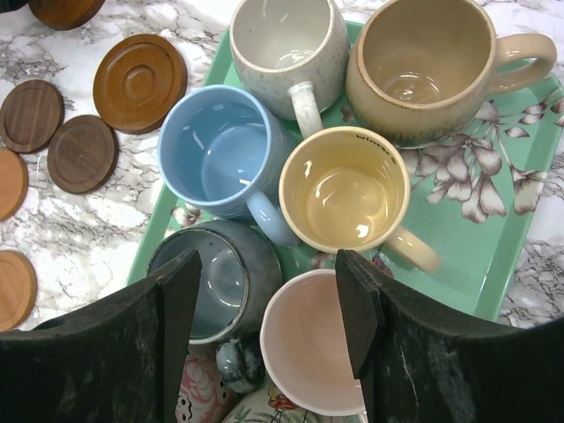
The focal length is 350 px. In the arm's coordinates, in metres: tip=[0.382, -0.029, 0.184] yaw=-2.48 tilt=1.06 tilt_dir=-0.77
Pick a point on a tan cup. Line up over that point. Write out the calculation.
Tan cup: at (426, 61)
Going straight down, the gripper lands at: (315, 262)
Gap right in the picture ≈ 0.098 m
Gap up in the picture ≈ 0.160 m
Picture right, in the arm's axes = (cos(yaw), sin(yaw)) = (cos(-2.48), sin(-2.48)) = (-0.789, -0.614)
Picture up, in the arm's axes = (-sin(yaw), cos(yaw)) = (0.614, -0.789)
Move = gap right * picture right + gap up * picture up = 0.098 * (-0.789, -0.614) + 0.160 * (0.614, -0.789) = (0.021, -0.186) m
Goal = tip + move = (0.382, -0.029) + (0.021, -0.186) = (0.403, -0.215) m
Length of the move = sqrt(0.021^2 + (-0.186)^2) = 0.187 m
Lined up to begin with (within 0.02 m)? 0.187 >= 0.02, so no
